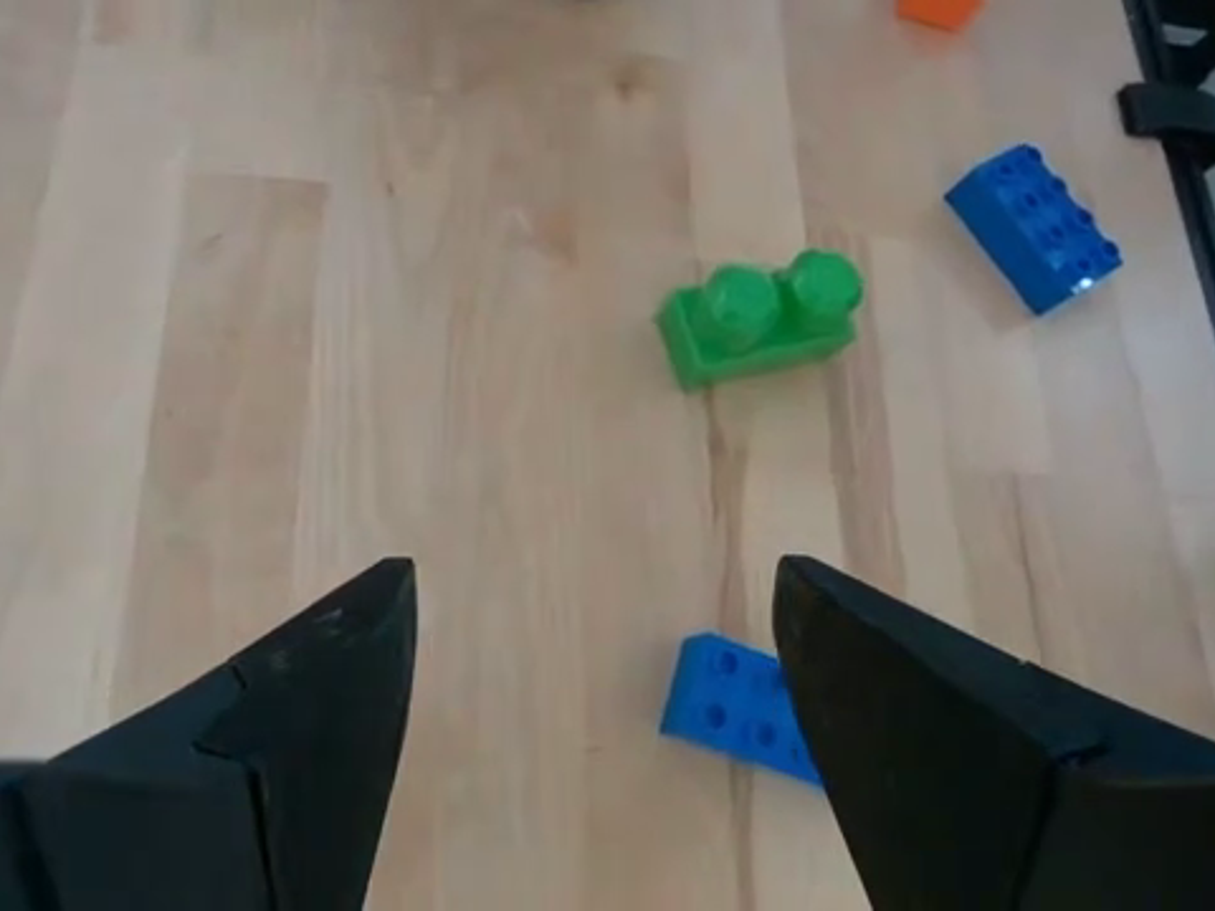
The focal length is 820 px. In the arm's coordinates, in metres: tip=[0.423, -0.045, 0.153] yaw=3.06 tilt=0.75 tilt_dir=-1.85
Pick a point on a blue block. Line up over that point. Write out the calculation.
Blue block: pixel (1051, 251)
Going straight down, the gripper lands at: (466, 710)
Error right in the picture ~ 0.223 m
Error up in the picture ~ 0.173 m
Picture right, in the arm's axes = (cos(yaw), sin(yaw)) = (cos(3.06), sin(3.06)) = (-0.997, 0.082)
Picture up, in the arm's axes = (-sin(yaw), cos(yaw)) = (-0.082, -0.997)
Move = error right * picture right + error up * picture up = 0.223 * (-0.997, 0.082) + 0.173 * (-0.082, -0.997) = (-0.237, -0.154) m
Target = tip + move = (0.423, -0.045) + (-0.237, -0.154) = (0.186, -0.199) m
Distance to move = sqrt((-0.237)**2 + (-0.154)**2) = 0.283 m
Already lined up (within 0.02 m)? 0.283 >= 0.02, so no
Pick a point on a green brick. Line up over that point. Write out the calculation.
Green brick: pixel (747, 325)
Going straight down, the gripper lands at: (466, 710)
Error right in the picture ~ 0.086 m
Error up in the picture ~ 0.120 m
Picture right, in the arm's axes = (cos(yaw), sin(yaw)) = (cos(3.06), sin(3.06)) = (-0.997, 0.082)
Picture up, in the arm's axes = (-sin(yaw), cos(yaw)) = (-0.082, -0.997)
Move = error right * picture right + error up * picture up = 0.086 * (-0.997, 0.082) + 0.120 * (-0.082, -0.997) = (-0.096, -0.113) m
Target = tip + move = (0.423, -0.045) + (-0.096, -0.113) = (0.327, -0.158) m
Distance to move = sqrt((-0.096)**2 + (-0.113)**2) = 0.148 m
Already lined up (within 0.02 m)? 0.148 >= 0.02, so no
